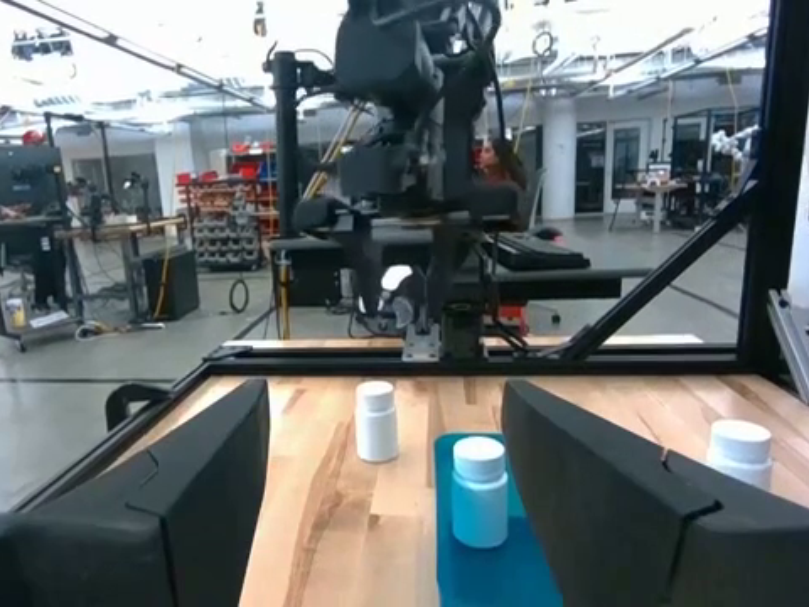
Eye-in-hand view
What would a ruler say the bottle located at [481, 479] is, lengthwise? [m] Approx. 0.076 meters
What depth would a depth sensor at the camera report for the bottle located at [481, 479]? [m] Approx. 0.372 meters
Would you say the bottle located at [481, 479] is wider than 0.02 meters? Yes
